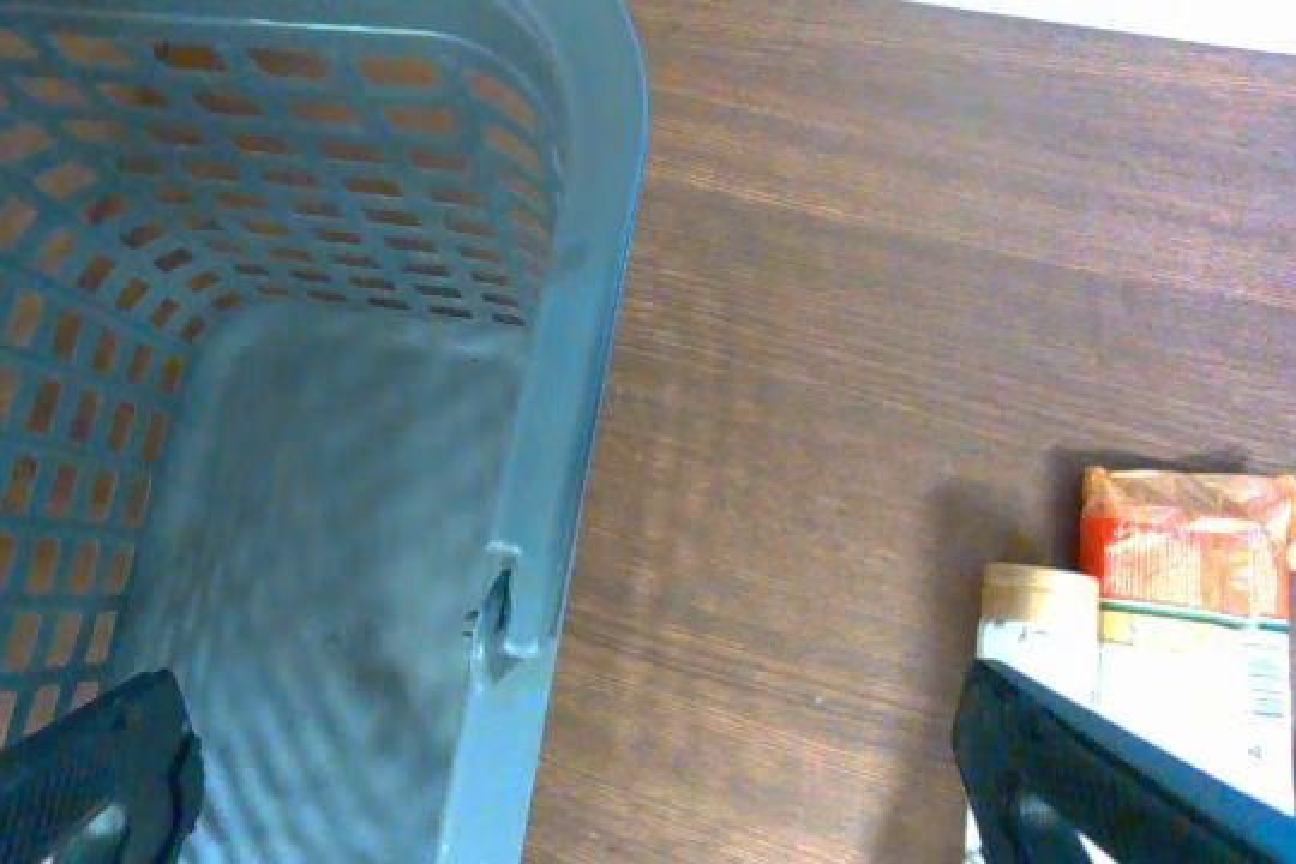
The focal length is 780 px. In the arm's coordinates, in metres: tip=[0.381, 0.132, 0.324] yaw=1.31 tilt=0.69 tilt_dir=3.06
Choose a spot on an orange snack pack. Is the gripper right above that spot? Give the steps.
Orange snack pack: at (1189, 541)
Spot straight below the gripper: (666, 632)
Offset right in the image: about 0.245 m
Offset up in the image: about 0.046 m
Image right, in the arm's axes = (cos(yaw), sin(yaw)) = (cos(1.31), sin(1.31)) = (0.258, 0.966)
Image up, in the arm's axes = (-sin(yaw), cos(yaw)) = (-0.966, 0.258)
Move = offset right * image right + offset up * image up = 0.245 * (0.258, 0.966) + 0.046 * (-0.966, 0.258) = (0.019, 0.249) m
Goal = tip + move = (0.381, 0.132) + (0.019, 0.249) = (0.400, 0.381) m
Distance to move = sqrt(0.019^2 + 0.249^2) = 0.250 m
Lined up (within 0.02 m)? 0.250 >= 0.02, so no
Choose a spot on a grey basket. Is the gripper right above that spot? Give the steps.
Grey basket: at (555, 361)
Spot straight below the gripper: (666, 632)
Offset right in the image: about -0.010 m
Offset up in the image: about 0.058 m
Image right, in the arm's axes = (cos(yaw), sin(yaw)) = (cos(1.31), sin(1.31)) = (0.258, 0.966)
Image up, in the arm's axes = (-sin(yaw), cos(yaw)) = (-0.966, 0.258)
Move = offset right * image right + offset up * image up = -0.010 * (0.258, 0.966) + 0.058 * (-0.966, 0.258) = (-0.059, 0.005) m
Goal = tip + move = (0.381, 0.132) + (-0.059, 0.005) = (0.322, 0.137) m
Distance to move = sqrt((-0.059)^2 + 0.005^2) = 0.059 m
Lined up (within 0.02 m)? 0.059 >= 0.02, so no
